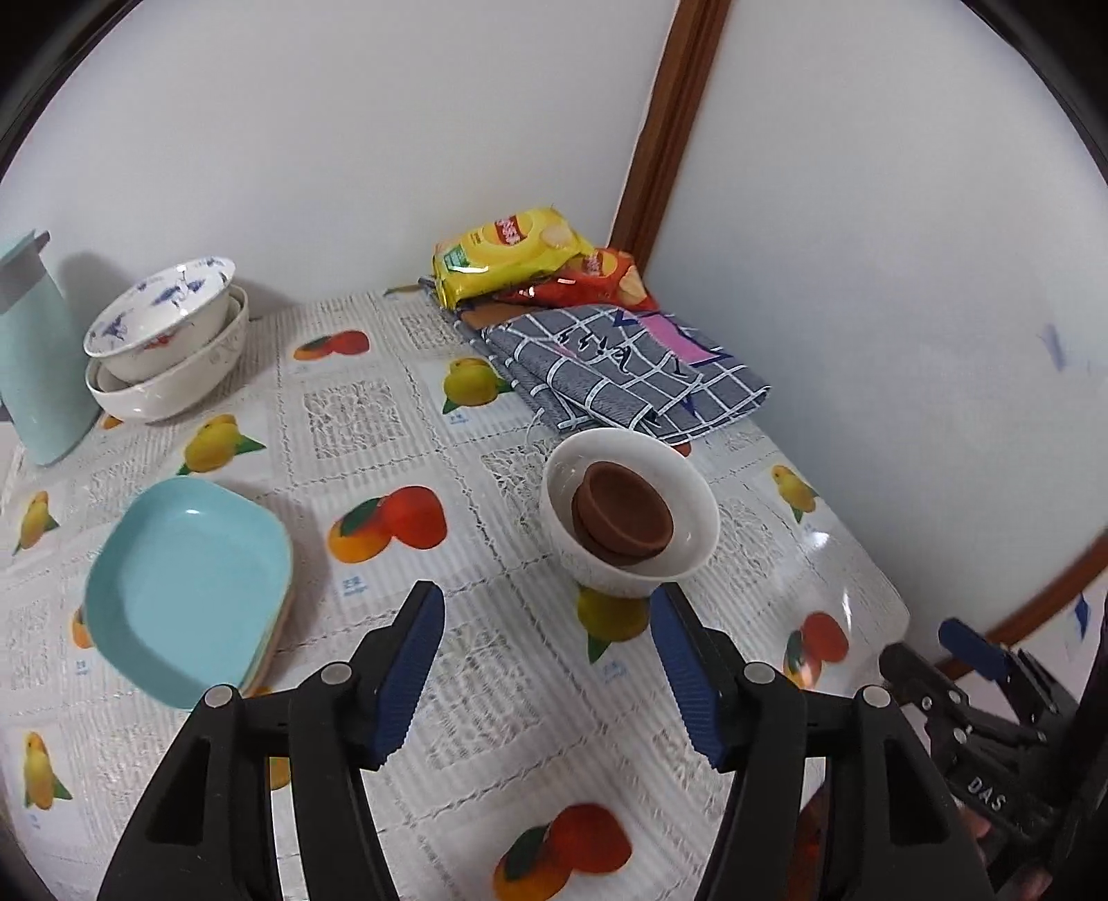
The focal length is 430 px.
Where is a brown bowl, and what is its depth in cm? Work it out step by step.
Pixel: (621, 511)
Opposite edges: (582, 480), (665, 547)
Size in the image = √((665 - 582)² + (547 - 480)²) = 107 px
Actual size ≈ 6.7 cm
Distance = focal length · actual size / size in the image = 430 · 6.7 / 107 = 26.9 cm
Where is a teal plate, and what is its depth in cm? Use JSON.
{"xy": [186, 589], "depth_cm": 19.4}
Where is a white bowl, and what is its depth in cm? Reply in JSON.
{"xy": [694, 508], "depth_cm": 28.8}
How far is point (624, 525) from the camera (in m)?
0.257
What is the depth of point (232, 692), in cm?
6.1
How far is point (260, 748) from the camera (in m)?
0.057
